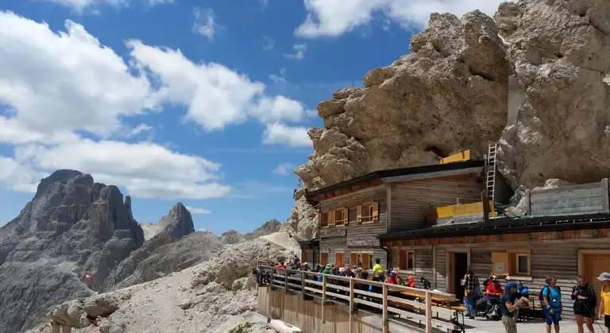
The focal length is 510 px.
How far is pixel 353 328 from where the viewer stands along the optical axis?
16812mm

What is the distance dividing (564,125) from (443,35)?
55.8 feet

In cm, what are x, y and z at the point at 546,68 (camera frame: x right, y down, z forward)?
(1478, -599, 3105)

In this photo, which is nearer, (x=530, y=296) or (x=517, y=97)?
(x=530, y=296)

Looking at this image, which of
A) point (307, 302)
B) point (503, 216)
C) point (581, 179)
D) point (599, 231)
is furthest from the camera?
point (581, 179)

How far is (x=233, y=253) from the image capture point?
1756 inches

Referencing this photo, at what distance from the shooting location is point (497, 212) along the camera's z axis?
28.5 meters

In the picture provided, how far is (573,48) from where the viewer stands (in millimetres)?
30891

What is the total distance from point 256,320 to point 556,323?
18.4m

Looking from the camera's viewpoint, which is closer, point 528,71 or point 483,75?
point 528,71

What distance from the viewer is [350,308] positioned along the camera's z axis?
55.0 ft

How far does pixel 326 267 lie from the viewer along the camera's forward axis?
74.1ft

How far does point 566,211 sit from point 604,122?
34.5 feet

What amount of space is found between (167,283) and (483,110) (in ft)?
108

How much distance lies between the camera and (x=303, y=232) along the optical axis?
50781 mm

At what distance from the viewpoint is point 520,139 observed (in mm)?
32094

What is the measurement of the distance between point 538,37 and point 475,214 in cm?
1501

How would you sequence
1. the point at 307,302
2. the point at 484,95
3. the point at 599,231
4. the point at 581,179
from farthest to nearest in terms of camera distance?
the point at 484,95 → the point at 581,179 → the point at 307,302 → the point at 599,231

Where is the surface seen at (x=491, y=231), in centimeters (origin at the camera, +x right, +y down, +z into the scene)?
(710, 248, 1931)

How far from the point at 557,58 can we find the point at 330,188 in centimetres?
1642

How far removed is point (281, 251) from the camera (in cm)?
4603

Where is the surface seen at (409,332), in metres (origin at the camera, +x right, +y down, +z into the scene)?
(2.72, 4.33, 13.20)

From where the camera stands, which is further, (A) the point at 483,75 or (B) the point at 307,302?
(A) the point at 483,75
